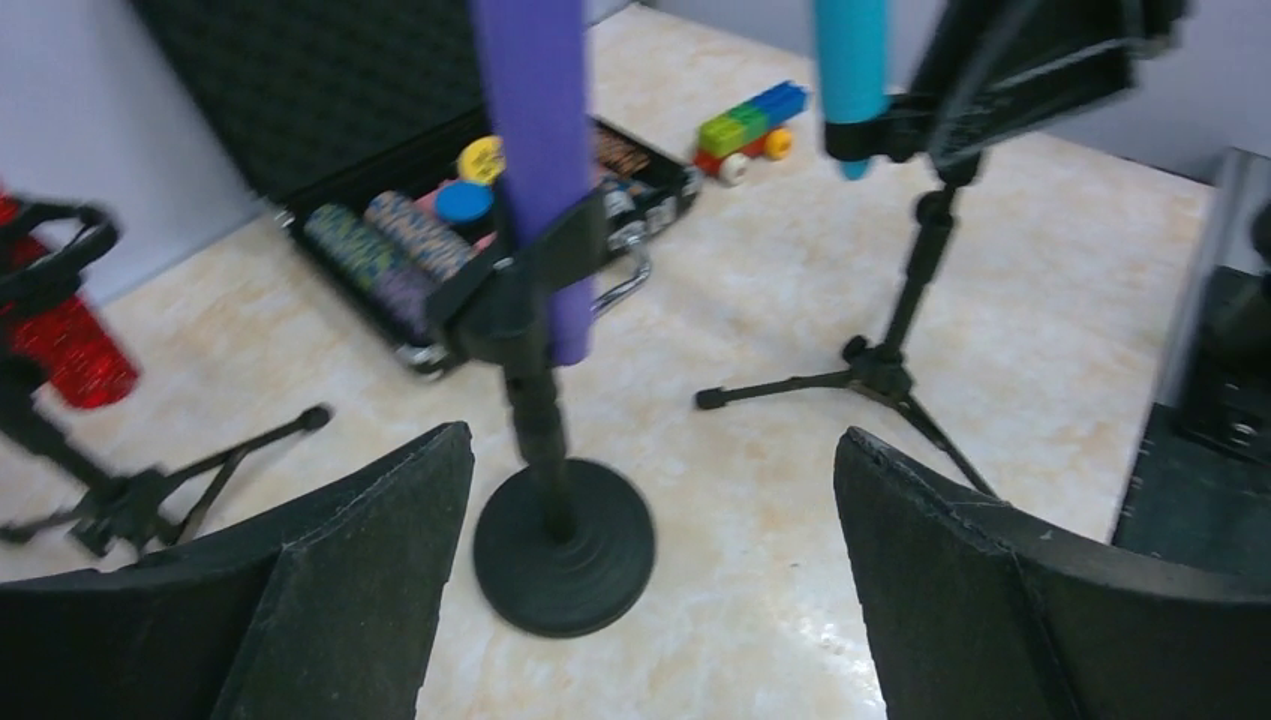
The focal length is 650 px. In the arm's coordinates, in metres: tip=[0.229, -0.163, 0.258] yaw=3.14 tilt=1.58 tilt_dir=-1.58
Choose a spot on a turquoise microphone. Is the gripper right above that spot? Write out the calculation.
Turquoise microphone: pixel (844, 60)
Going straight down, the gripper lands at: (661, 706)
Offset right in the image: about 0.083 m
Offset up in the image: about 0.187 m
Image right, in the arm's axes = (cos(yaw), sin(yaw)) = (cos(3.14), sin(3.14)) = (-1.000, 0.002)
Image up, in the arm's axes = (-sin(yaw), cos(yaw)) = (-0.002, -1.000)
Move = offset right * image right + offset up * image up = 0.083 * (-1.000, 0.002) + 0.187 * (-0.002, -1.000) = (-0.083, -0.187) m
New position = tip + move = (0.229, -0.163) + (-0.083, -0.187) = (0.146, -0.350) m
Distance to move = sqrt((-0.083)^2 + (-0.187)^2) = 0.205 m
Lined up (within 0.02 m)? 0.205 >= 0.02, so no
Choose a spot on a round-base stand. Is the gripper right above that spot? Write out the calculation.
Round-base stand: pixel (562, 588)
Going straight down, the gripper lands at: (661, 706)
Offset right in the image: about -0.054 m
Offset up in the image: about 0.057 m
Image right, in the arm's axes = (cos(yaw), sin(yaw)) = (cos(3.14), sin(3.14)) = (-1.000, 0.002)
Image up, in the arm's axes = (-sin(yaw), cos(yaw)) = (-0.002, -1.000)
Move = offset right * image right + offset up * image up = -0.054 * (-1.000, 0.002) + 0.057 * (-0.002, -1.000) = (0.054, -0.057) m
New position = tip + move = (0.229, -0.163) + (0.054, -0.057) = (0.283, -0.220) m
Distance to move = sqrt(0.054^2 + (-0.057)^2) = 0.079 m
Lined up (within 0.02 m)? 0.079 >= 0.02, so no
